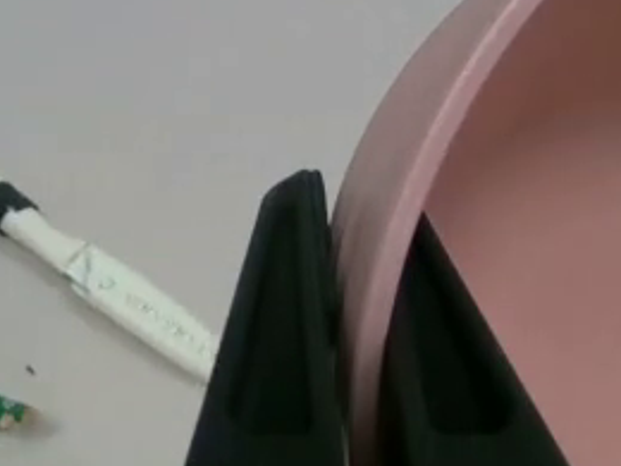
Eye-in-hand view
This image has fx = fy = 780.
Is point (151, 139) further away from the camera than the white utensil at pixel (84, 268)? Write 1 for yes and 0 for no.
Answer: 1
Is point (595, 158) further away from the camera than point (321, 244)? Write 1 for yes and 0 for no.
Answer: 1
Is point (63, 201) further away from the camera than point (600, 206)? Write 1 for yes and 0 for no.
Answer: 1
Is point (154, 397) further away from the camera than point (466, 376)? Write 1 for yes and 0 for no.
Answer: 1
How long would a straight line from the white utensil at pixel (84, 268) to point (154, 397) be in mm? No need to be exact.
Answer: ~79 mm
